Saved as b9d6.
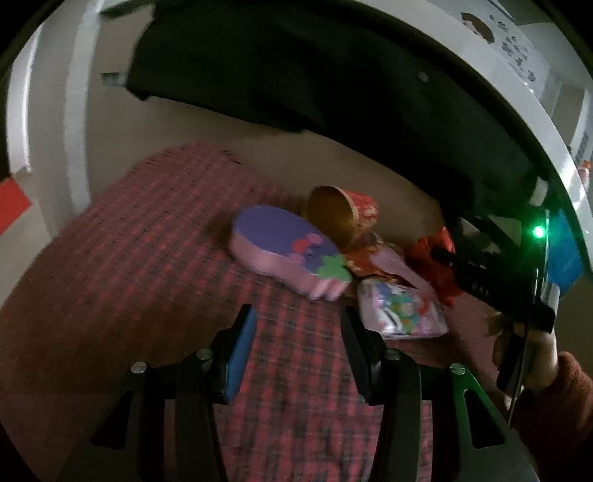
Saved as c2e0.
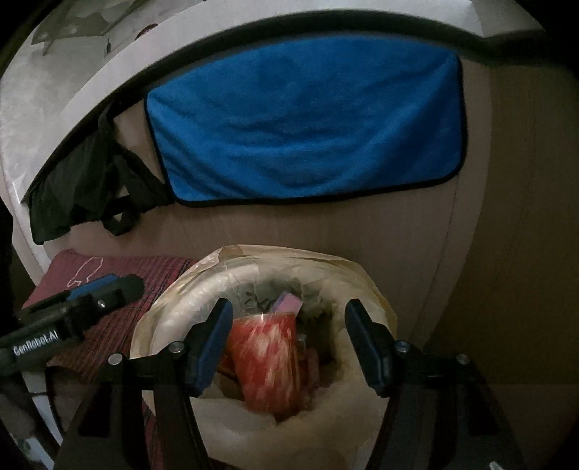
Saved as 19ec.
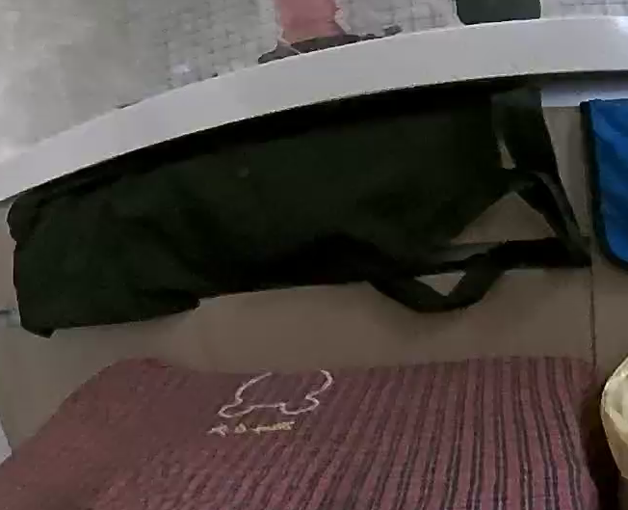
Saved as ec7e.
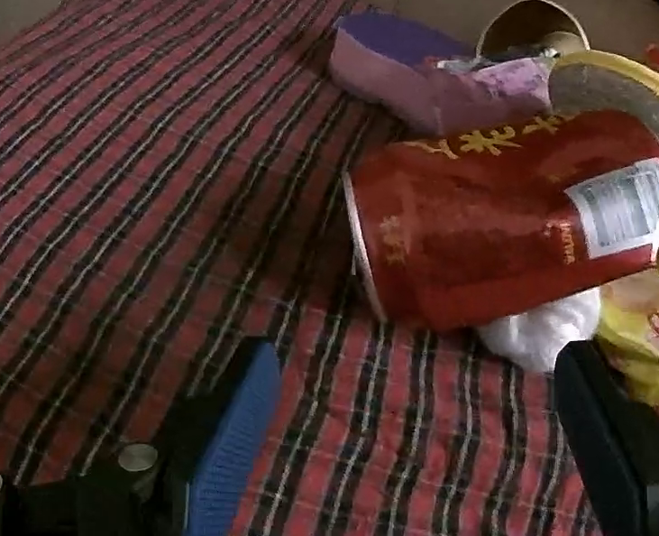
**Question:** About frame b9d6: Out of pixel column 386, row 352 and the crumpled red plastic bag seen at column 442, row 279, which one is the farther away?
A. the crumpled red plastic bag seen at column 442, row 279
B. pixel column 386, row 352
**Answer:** A. the crumpled red plastic bag seen at column 442, row 279

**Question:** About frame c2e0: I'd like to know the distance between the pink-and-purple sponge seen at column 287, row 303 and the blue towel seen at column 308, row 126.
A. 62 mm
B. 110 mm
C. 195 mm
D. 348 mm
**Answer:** C. 195 mm

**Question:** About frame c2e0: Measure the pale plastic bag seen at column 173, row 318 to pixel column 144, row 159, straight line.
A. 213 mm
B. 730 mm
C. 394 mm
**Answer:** A. 213 mm

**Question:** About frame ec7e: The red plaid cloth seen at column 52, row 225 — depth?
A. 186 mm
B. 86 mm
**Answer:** A. 186 mm

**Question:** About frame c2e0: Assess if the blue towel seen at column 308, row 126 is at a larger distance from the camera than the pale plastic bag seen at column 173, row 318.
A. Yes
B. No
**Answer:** B. No

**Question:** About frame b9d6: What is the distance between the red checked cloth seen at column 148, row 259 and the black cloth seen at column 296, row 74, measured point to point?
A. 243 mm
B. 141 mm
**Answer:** A. 243 mm

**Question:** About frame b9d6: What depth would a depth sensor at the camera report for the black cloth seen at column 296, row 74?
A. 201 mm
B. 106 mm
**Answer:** A. 201 mm

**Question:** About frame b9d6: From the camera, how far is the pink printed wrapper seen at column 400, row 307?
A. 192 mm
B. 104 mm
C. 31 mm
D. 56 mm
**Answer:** A. 192 mm

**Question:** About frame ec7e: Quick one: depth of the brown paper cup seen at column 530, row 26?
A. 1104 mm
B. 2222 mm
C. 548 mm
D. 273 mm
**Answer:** D. 273 mm

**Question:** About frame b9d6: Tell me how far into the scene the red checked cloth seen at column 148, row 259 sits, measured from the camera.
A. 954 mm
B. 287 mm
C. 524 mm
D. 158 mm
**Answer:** D. 158 mm

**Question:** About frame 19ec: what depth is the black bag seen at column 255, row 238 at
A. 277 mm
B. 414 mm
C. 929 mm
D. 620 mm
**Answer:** D. 620 mm

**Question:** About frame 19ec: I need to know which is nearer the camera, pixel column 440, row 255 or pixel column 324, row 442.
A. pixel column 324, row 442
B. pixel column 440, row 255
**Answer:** A. pixel column 324, row 442

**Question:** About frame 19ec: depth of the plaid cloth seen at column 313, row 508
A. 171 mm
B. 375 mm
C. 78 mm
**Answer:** B. 375 mm

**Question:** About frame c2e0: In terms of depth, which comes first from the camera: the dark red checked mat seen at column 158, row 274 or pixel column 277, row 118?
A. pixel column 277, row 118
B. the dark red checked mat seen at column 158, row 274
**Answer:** A. pixel column 277, row 118

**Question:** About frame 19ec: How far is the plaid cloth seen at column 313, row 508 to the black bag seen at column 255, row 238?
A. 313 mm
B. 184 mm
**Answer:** A. 313 mm

